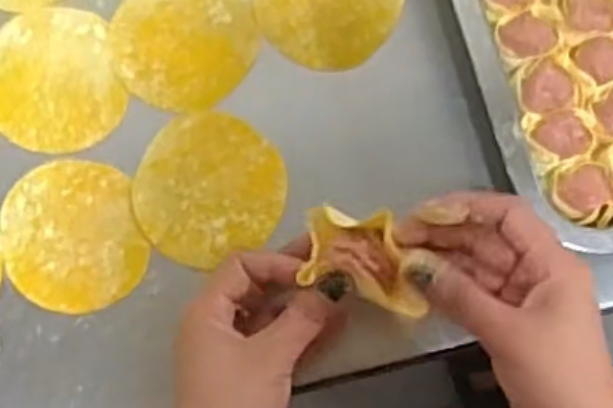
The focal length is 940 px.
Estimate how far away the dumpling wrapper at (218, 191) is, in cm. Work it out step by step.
Endpoints: (208, 112), (208, 271)
Physical size ≈ 8.7 cm
Size in the image = 271 - 112 = 159 px
Distance from the camera = focal length · physical size / size in the image = 940 · 8.7 / 159 = 51.4 cm
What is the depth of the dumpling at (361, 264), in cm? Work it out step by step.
Endpoints: (299, 268), (428, 306)
Physical size ≈ 6.3 cm
Size in the image = √((428 - 299)² + (306 - 268)²) = 134 px
Distance from the camera = focal length · physical size / size in the image = 940 · 6.3 / 134 = 44.2 cm
